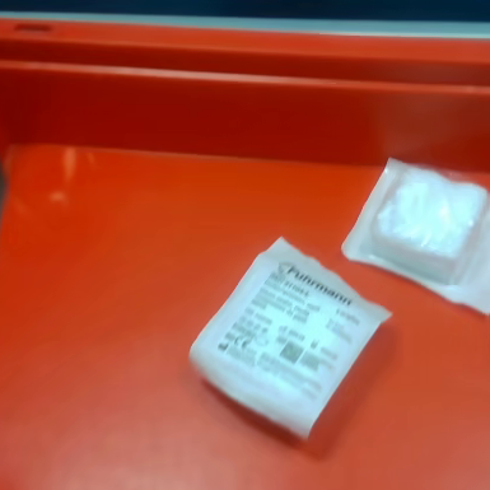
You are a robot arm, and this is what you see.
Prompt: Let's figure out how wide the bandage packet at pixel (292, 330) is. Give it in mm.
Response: 69mm

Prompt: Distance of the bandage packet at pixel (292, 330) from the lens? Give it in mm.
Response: Around 367mm.

